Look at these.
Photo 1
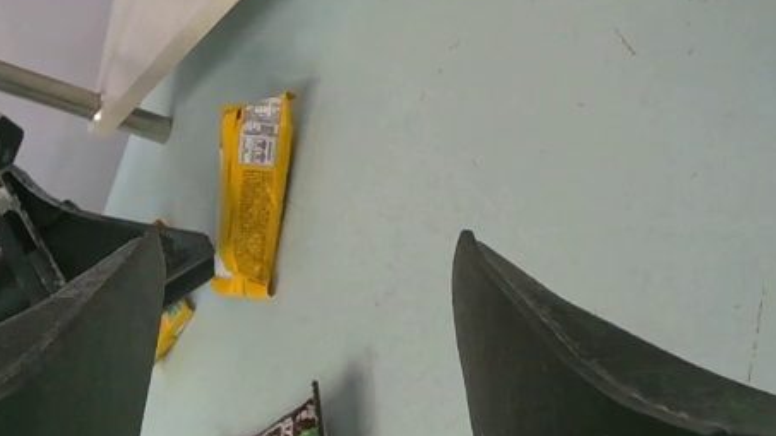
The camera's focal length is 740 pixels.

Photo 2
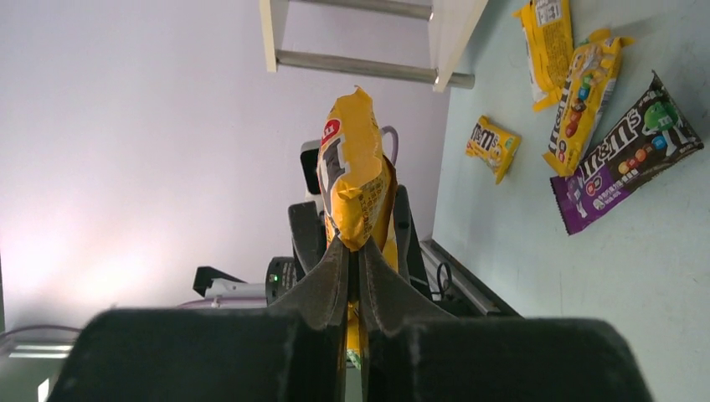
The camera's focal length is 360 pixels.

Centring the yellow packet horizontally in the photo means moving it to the left.
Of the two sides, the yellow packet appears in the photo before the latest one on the left.
